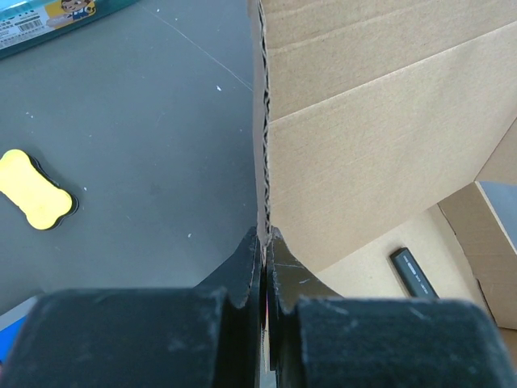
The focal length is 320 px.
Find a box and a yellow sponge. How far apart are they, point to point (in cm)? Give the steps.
Box: pixel (384, 103), depth ≈ 16.4 cm
Yellow sponge: pixel (44, 202), depth ≈ 26.9 cm
Gap in the image plane ≈ 25.8 cm
Depth gap = 26.9 - 16.4 = 10.5 cm
Total distance = sqrt(gap in the image plane^2 + depth gap^2) = sqrt(25.8^2 + 10.5^2) = 27.9 cm
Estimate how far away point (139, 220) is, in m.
0.303
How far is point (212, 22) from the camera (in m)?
0.352
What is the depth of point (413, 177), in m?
0.243
